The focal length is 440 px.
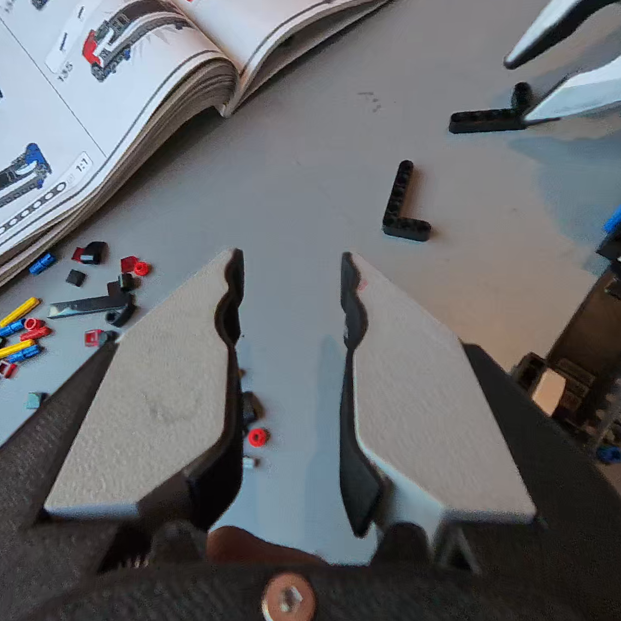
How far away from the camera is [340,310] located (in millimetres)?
213

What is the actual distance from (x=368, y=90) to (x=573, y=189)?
0.396 ft

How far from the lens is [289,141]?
0.247m

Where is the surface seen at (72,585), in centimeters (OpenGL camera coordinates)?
(-3.0, -3.4, -5.5)

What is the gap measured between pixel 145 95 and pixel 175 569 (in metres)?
0.229

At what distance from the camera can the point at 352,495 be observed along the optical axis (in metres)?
0.077

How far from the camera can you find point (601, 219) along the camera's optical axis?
20.8 centimetres

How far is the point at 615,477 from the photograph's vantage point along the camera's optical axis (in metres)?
0.177

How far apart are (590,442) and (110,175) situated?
25.1 centimetres

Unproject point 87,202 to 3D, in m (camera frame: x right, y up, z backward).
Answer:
(-0.123, 0.060, -0.234)

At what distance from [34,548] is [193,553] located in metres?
0.022

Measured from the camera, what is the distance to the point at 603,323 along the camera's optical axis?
0.194 m

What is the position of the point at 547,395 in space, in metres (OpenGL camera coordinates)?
(0.087, -0.031, -0.168)

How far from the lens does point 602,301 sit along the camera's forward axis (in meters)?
0.196

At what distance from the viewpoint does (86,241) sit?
0.810 feet

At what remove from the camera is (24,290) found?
0.243 metres
